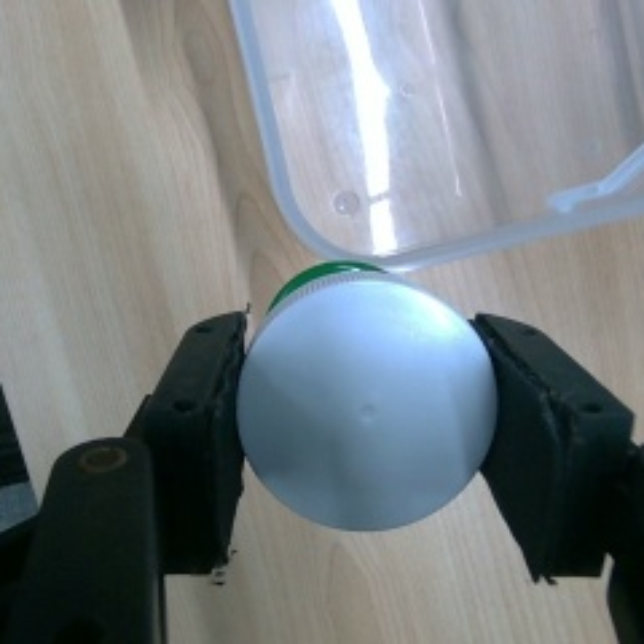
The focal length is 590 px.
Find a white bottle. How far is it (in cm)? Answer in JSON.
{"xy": [363, 406], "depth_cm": 8.7}
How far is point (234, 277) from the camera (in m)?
0.277
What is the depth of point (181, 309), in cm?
27.7
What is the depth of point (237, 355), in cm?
9.3
